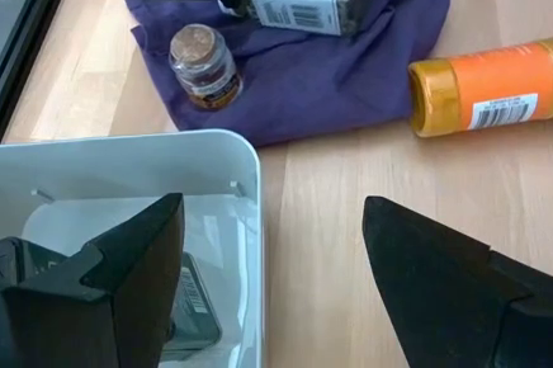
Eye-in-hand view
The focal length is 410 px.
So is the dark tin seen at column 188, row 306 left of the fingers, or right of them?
left

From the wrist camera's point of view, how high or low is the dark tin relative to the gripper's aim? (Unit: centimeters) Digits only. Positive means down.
10.4

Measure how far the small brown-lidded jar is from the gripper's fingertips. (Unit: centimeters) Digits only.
17.3

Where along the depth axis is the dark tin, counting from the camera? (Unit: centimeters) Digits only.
22.3

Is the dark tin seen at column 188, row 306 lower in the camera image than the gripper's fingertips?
yes

